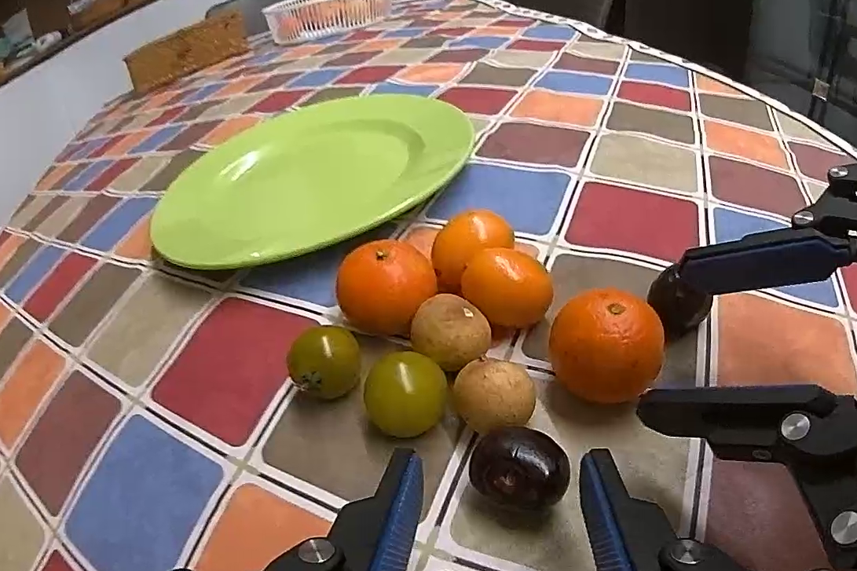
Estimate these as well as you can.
- How do I get the wicker box @ (206, 43) to the location of the orange @ (604, 338)? Answer in camera directions: left/right, up/down, forward/back. In millimeters, please. Positive means right and down and forward.
= (602, 572, -528)
- The green plate @ (320, 174): which way does the dark round fruit @ (521, 469) have to move to get there, right or left?
= left
- Is the wicker box @ (206, 43) at a larger or smaller distance from the camera than the green plate @ (320, 174)? Say farther or closer.
= farther
- which direction in depth does the dark round fruit @ (521, 469) travel to get to the wicker box @ (206, 43): farther from the camera or closer to it?
= farther
- Which vertical direction in the frame gets the green plate @ (320, 174) over to the dark round fruit @ (521, 469)?
= down
- Fingers open to 60 millimeters. Is the dark round fruit @ (521, 469) narrow enough for them?
= Yes
- Is a finger opening of 20 millimeters too small for the orange @ (604, 338)?
= Yes
